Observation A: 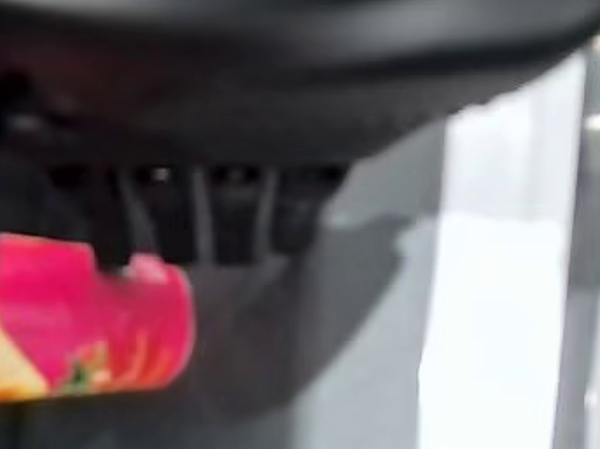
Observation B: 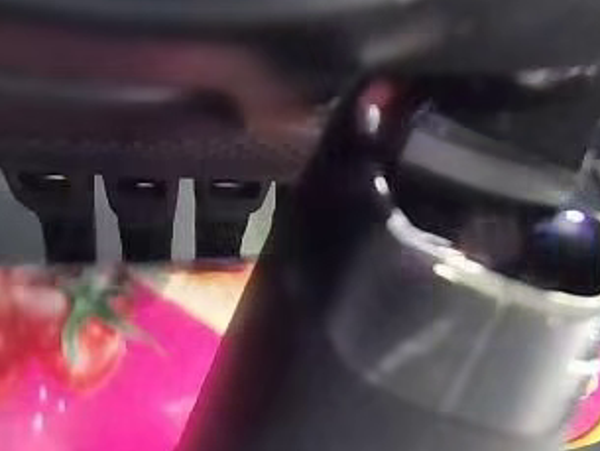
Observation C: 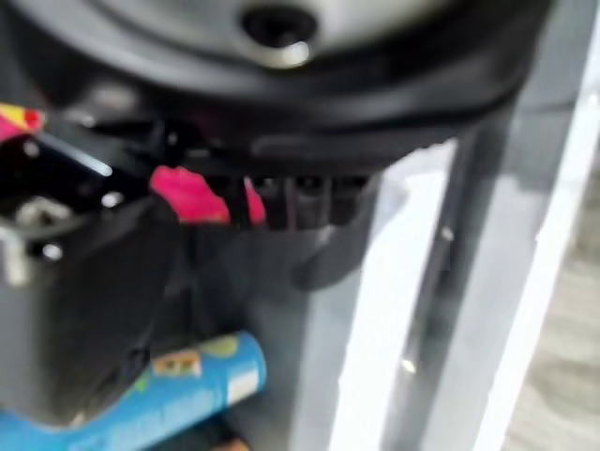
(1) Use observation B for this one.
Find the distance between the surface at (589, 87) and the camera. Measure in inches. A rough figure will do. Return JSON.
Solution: {"result_in": 2}
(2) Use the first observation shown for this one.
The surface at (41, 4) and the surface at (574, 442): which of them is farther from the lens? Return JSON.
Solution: {"result": "surface at (574, 442)"}
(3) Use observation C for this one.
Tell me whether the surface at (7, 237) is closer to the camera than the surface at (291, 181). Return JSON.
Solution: {"result": true}
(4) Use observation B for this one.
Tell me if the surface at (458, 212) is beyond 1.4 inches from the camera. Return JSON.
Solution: {"result": true}
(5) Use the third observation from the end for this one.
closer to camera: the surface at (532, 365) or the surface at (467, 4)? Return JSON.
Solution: {"result": "surface at (467, 4)"}
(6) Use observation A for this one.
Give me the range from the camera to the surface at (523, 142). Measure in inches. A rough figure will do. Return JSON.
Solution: {"result_in": 7}
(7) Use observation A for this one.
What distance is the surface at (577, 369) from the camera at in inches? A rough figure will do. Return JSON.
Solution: {"result_in": 7}
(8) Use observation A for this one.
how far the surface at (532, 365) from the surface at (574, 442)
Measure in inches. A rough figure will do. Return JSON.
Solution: {"result_in": 1}
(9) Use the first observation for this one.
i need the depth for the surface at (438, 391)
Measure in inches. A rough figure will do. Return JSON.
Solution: {"result_in": 7}
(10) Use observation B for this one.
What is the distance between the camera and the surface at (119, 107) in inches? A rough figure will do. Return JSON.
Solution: {"result_in": 2}
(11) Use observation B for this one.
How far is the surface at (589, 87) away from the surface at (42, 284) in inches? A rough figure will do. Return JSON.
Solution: {"result_in": 4}
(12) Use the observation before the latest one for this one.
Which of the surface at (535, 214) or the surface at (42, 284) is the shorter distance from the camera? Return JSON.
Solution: {"result": "surface at (535, 214)"}
